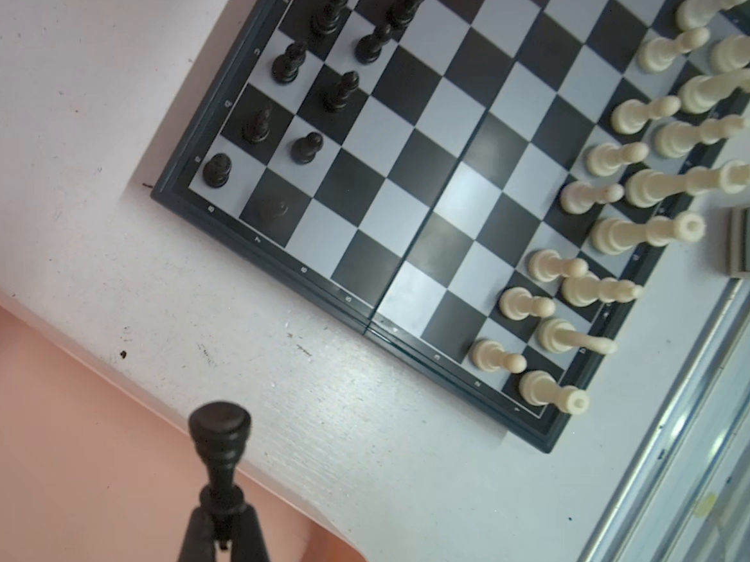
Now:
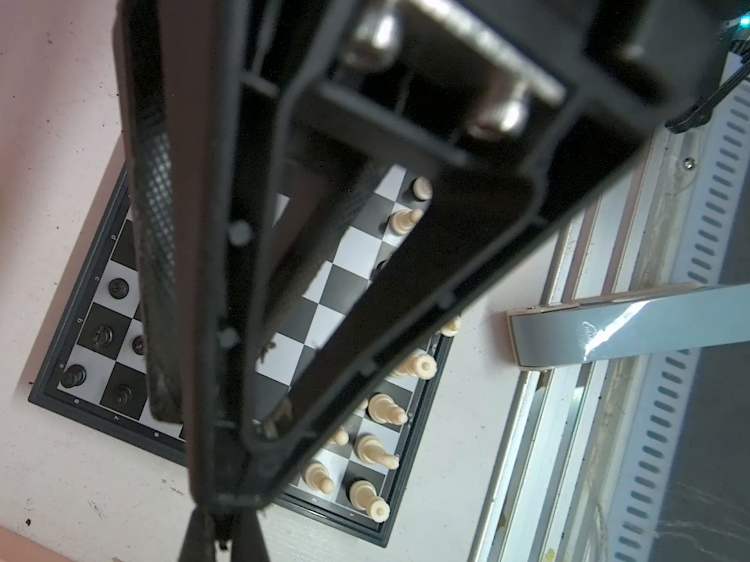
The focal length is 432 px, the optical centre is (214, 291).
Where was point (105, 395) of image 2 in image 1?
[248, 208]
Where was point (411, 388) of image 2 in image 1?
[617, 272]
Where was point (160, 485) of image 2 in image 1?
[285, 340]
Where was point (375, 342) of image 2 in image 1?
moved
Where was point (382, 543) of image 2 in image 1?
[545, 446]
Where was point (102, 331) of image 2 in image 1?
[258, 121]
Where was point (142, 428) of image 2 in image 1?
[287, 259]
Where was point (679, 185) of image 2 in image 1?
out of view
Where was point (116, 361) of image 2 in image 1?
[267, 168]
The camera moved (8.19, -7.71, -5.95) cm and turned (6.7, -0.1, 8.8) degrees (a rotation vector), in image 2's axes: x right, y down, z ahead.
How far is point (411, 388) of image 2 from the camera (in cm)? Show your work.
In image 1: (617, 272)
Lens distortion: small
With the camera's turn undone = (617, 272) rotated by (-6.7, 0.1, -8.8) degrees = (612, 261)
Parallax in x = 612 - 411 = 201 px
Pixels from centre = 612 - 214 = 398 px
Depth = (focal length * move right - pixels from centre * move ahead) / parallax = (432 * 8.19 - 398 * (-5.95)) / 201 = (3538.08 - (-2368.1)) / 201 = 5906.18 / 201 = 29.4 cm
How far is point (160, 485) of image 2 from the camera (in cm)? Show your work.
In image 1: (285, 340)
Lens distortion: small, but non-square pixels can throw off triangulation
Estimated depth: about 29.4 cm
